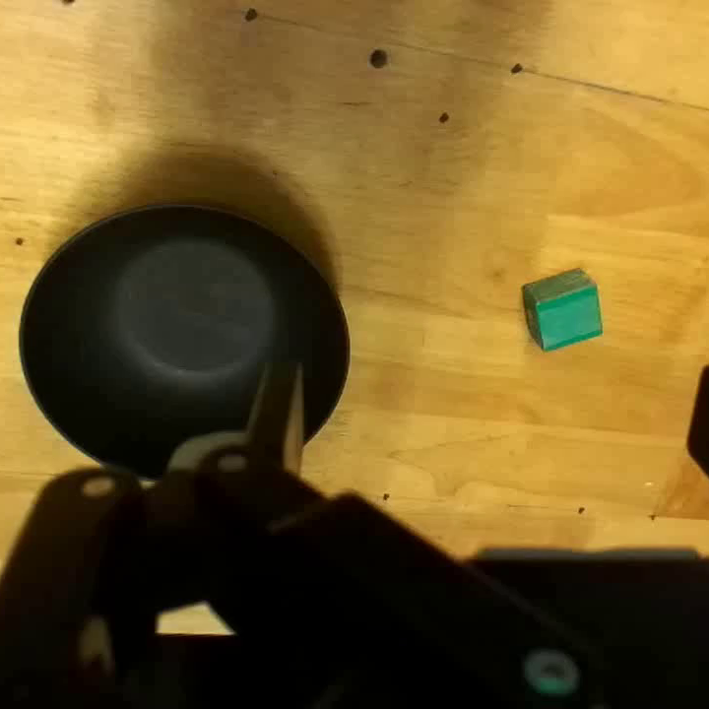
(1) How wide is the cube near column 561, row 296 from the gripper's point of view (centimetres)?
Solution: Approximately 4.5 cm.
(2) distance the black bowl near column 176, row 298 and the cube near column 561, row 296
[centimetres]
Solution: Close to 23.1 cm.
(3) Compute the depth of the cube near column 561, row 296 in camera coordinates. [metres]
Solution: The depth is 0.441 m.
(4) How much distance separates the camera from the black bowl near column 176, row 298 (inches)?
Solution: I'd estimate 16.8 in.
